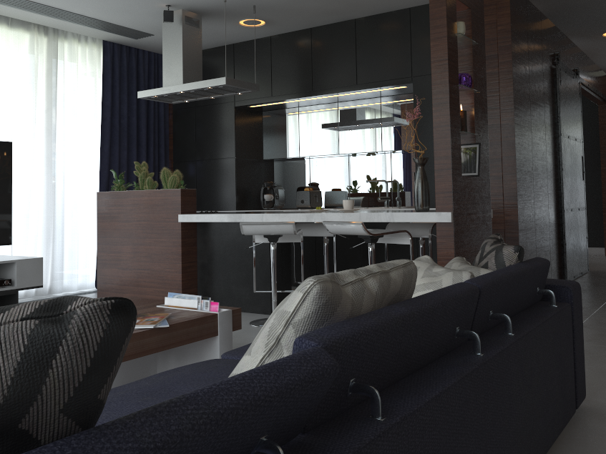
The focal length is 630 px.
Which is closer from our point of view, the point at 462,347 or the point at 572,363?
the point at 462,347

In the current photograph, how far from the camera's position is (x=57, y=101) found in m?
6.10

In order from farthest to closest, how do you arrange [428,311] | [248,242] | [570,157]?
[570,157] → [248,242] → [428,311]

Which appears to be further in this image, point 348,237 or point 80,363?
point 348,237

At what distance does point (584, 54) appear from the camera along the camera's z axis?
24.2ft

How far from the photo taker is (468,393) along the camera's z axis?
147 cm

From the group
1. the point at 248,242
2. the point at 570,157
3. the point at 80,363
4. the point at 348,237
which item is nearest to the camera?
the point at 80,363

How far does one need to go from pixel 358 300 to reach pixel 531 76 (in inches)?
183

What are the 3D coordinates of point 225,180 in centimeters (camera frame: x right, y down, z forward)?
(-83, -50, 676)

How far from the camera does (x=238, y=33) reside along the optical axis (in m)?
6.25

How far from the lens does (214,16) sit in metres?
5.65

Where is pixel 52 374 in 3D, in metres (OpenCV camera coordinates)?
(-0.25, 0.15, 0.65)

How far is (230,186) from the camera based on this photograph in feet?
22.1

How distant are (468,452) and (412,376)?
0.69 ft

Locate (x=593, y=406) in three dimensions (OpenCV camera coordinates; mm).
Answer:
(1157, 711, 2587)

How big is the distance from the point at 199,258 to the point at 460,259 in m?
3.10

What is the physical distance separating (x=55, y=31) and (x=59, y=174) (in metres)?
1.40

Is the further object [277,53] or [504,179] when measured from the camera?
[277,53]

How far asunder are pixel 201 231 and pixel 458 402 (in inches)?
154

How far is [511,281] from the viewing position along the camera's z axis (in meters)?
2.00

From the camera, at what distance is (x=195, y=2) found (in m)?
5.23

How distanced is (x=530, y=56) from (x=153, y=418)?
5332mm

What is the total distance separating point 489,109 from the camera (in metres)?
4.99
